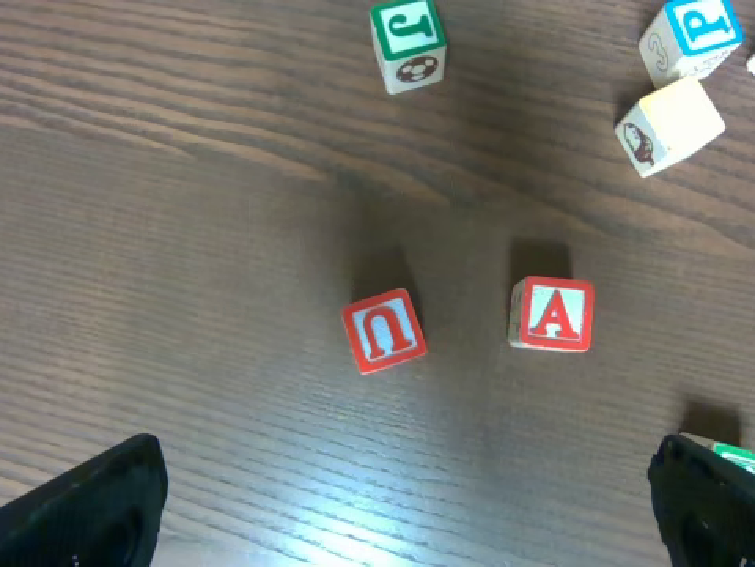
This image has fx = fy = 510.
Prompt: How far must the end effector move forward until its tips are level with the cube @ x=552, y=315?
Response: 12cm

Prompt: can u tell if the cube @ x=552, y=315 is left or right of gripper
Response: Right

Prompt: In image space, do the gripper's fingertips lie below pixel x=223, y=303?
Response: Yes

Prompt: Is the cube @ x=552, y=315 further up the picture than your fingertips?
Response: Yes

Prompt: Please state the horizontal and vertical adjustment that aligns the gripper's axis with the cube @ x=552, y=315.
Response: Right by 6cm / down by 4cm

